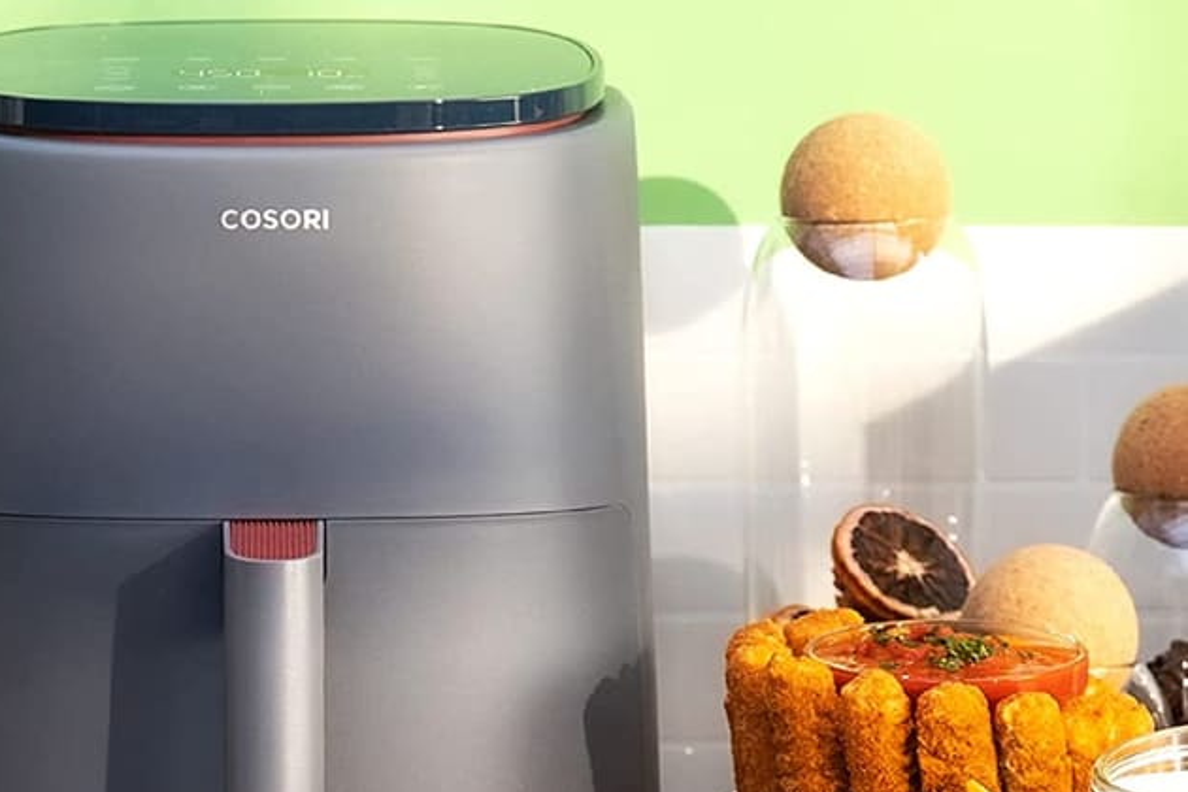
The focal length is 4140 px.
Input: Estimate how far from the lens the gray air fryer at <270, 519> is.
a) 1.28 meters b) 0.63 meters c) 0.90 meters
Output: a)
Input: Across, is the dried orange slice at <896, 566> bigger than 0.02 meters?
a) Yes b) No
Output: a)
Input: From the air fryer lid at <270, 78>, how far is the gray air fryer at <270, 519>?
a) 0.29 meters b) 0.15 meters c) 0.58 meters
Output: b)
